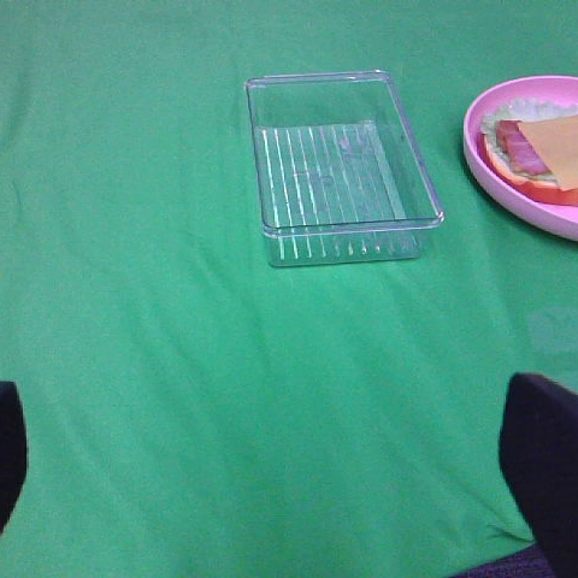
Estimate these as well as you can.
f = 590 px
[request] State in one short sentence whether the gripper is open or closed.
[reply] The gripper is open.
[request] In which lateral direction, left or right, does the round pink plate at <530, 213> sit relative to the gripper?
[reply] right
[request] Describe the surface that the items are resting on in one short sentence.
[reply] The items are resting on a slightly wrinkled green cloth.
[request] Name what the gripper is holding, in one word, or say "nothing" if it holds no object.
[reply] Nothing
